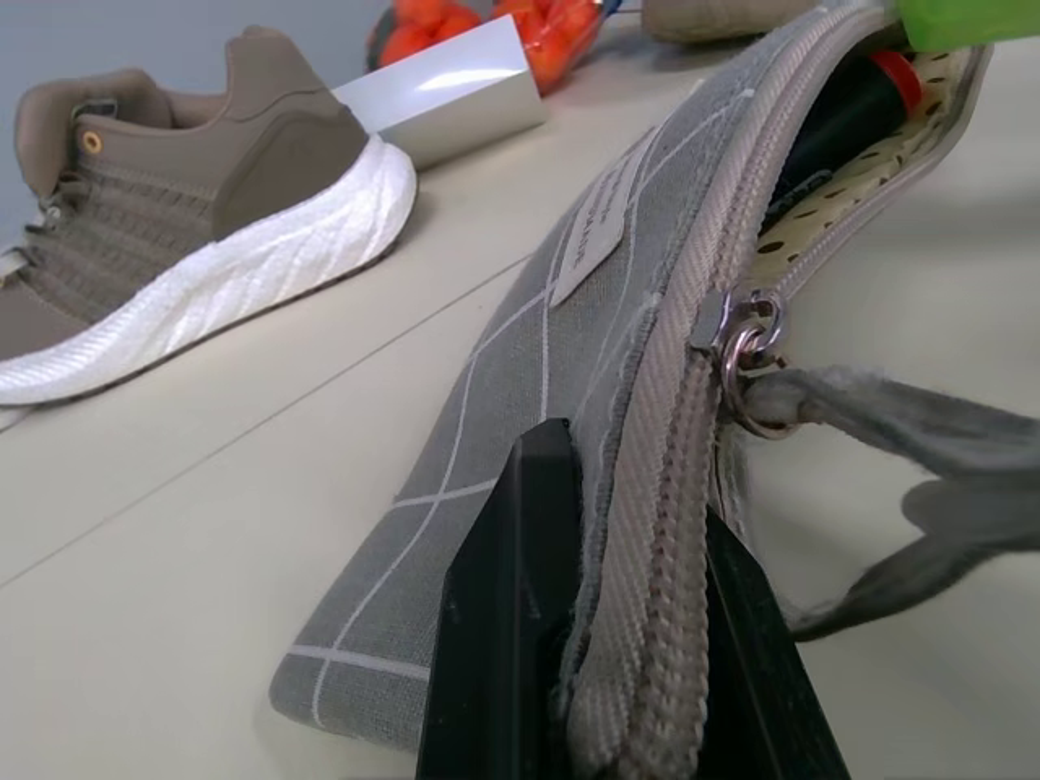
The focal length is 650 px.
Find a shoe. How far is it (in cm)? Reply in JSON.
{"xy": [197, 212], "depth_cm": 28.2}
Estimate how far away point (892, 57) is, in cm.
13.0
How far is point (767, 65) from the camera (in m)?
0.107
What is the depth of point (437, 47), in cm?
34.1
